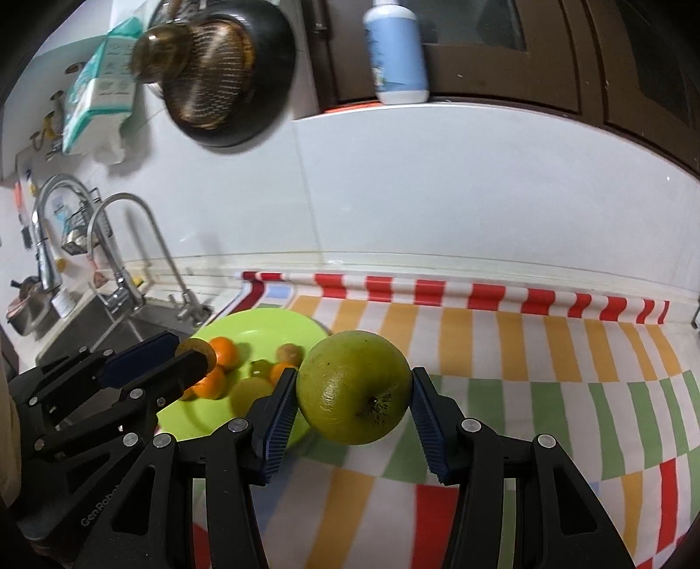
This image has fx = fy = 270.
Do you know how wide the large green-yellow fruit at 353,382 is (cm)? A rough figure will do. about 5 cm
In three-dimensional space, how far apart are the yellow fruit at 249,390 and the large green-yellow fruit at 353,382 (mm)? about 163 mm
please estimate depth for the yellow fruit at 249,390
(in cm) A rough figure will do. about 22 cm
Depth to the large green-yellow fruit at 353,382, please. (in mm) about 94 mm
